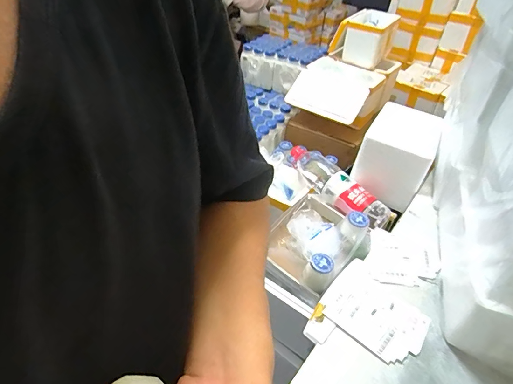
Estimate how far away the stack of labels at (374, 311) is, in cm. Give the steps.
Edge pixels: (334, 281), (420, 352)
Physical span ~ 20.4 cm
Span in the image = sqrt((420 - 334)**2 + (352 - 281)**2) = 112 px
Focal length ~ 350 px
Distance = focal length * physical span / span in the image = 350 * 20.4 / 112 = 63.7 cm
